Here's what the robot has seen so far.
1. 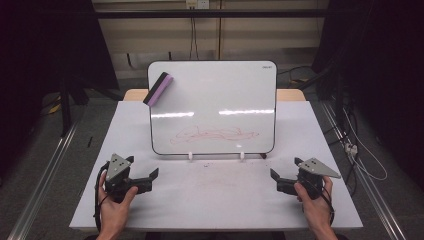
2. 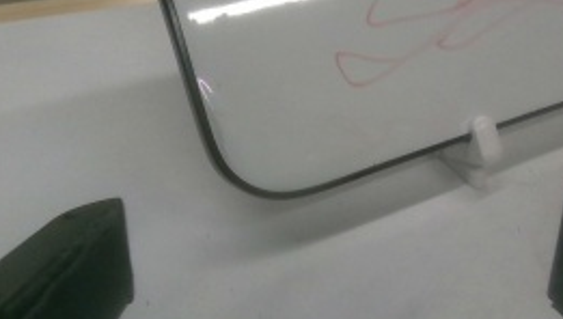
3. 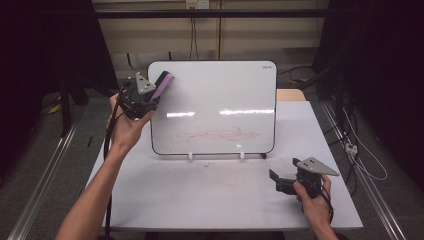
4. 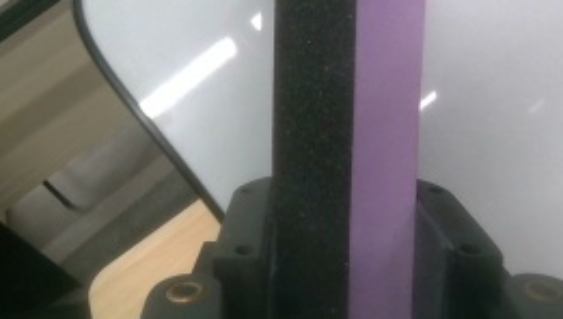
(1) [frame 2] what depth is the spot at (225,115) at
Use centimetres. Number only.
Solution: 18.0
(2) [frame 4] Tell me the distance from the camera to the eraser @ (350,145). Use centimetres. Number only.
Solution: 7.6
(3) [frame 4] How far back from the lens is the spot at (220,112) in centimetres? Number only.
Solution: 14.9
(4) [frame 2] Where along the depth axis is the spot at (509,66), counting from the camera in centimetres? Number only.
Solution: 22.7
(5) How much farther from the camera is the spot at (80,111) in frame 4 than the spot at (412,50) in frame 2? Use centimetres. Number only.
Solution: 112.0
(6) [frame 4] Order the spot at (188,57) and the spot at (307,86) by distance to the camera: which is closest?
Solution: spot at (307,86)
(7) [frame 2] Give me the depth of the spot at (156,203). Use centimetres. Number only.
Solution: 22.0
